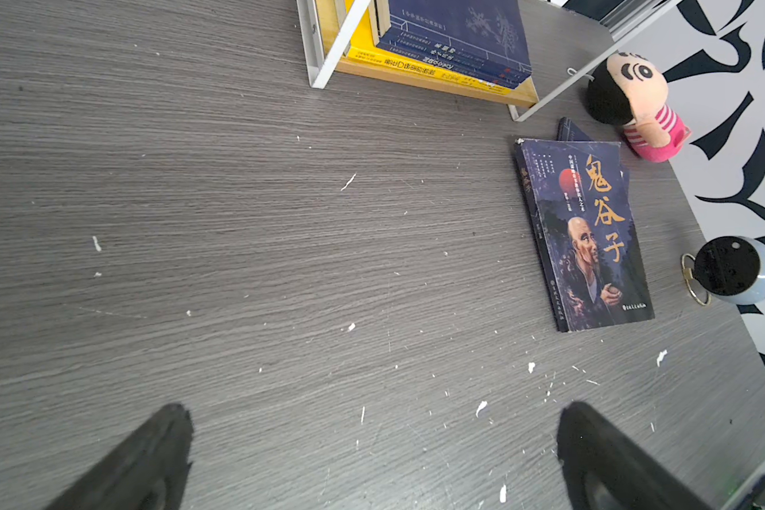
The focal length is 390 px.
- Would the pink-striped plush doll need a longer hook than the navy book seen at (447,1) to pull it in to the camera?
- Yes
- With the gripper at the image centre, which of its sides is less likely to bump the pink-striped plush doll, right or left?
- Left
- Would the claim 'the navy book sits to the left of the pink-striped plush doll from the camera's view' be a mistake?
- No
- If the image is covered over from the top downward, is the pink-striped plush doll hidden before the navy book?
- No
